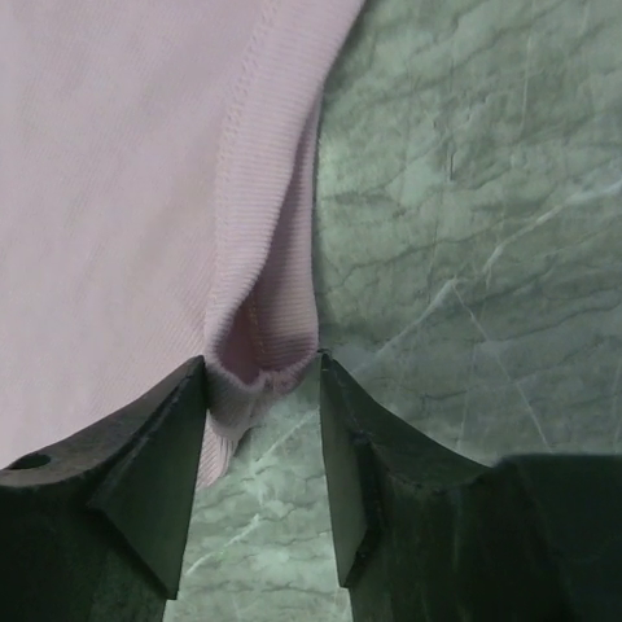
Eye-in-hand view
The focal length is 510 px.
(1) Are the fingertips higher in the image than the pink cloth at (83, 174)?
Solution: no
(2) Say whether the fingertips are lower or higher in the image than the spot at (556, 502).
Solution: higher
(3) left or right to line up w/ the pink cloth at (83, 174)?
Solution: left
